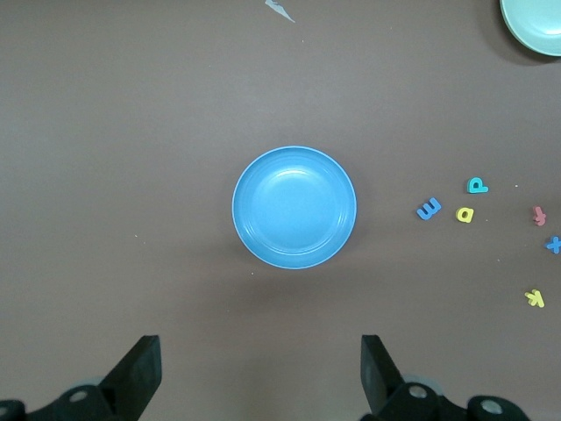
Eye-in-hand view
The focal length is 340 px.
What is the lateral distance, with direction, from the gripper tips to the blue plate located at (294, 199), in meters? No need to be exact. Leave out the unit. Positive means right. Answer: +0.03
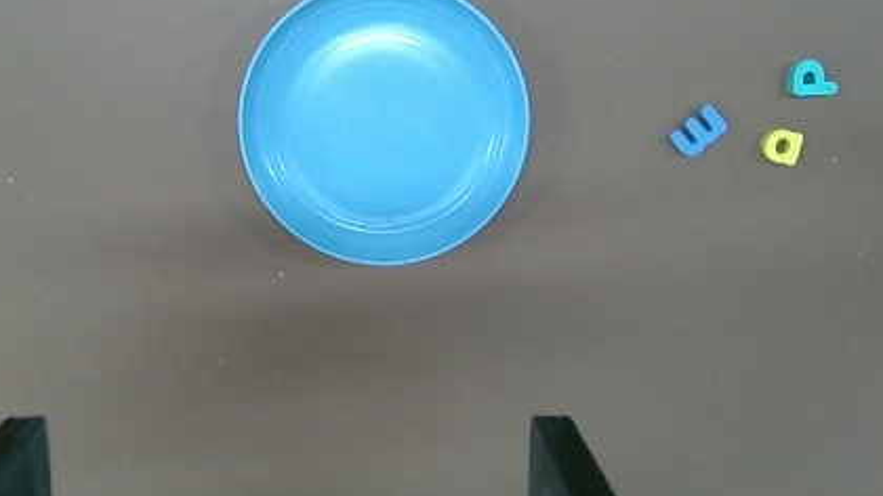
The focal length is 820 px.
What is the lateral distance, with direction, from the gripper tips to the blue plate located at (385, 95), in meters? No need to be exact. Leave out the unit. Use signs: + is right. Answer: +0.04
